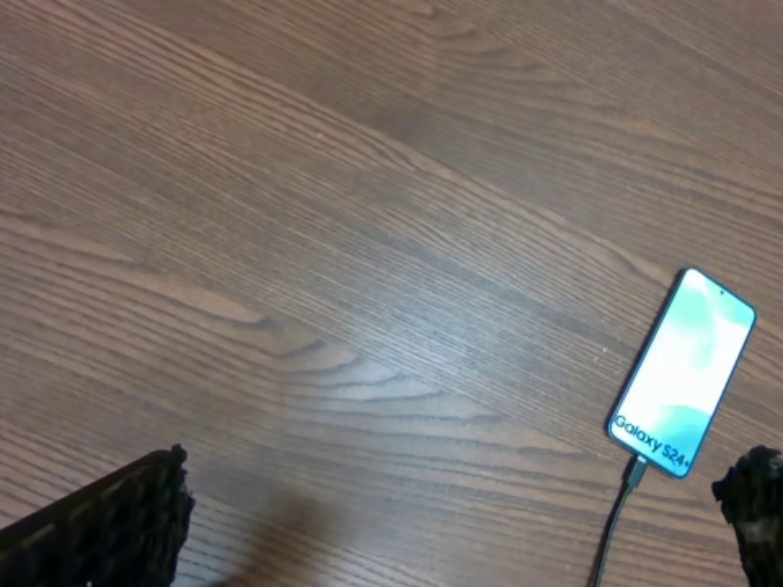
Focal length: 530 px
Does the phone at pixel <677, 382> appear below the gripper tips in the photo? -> no
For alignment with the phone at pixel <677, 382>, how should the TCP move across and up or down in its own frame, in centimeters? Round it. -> 19 right, 17 down
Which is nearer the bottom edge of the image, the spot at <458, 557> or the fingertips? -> the spot at <458, 557>
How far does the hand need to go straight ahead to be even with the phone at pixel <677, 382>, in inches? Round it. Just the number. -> 11
